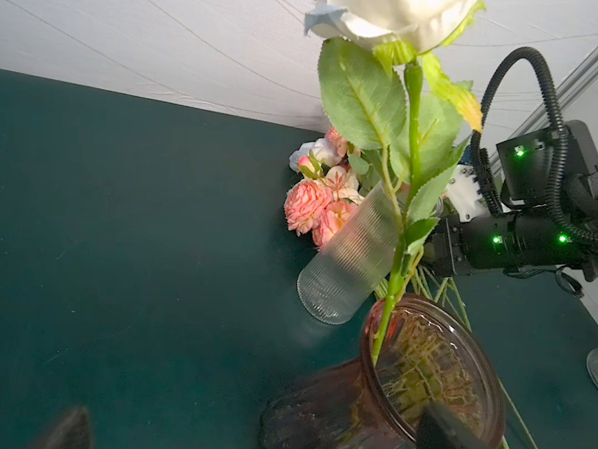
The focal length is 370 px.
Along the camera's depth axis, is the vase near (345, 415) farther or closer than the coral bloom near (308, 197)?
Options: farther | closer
closer
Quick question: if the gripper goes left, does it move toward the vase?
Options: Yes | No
No
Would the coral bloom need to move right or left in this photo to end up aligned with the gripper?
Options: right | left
left
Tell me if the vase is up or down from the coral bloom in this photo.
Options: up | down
down
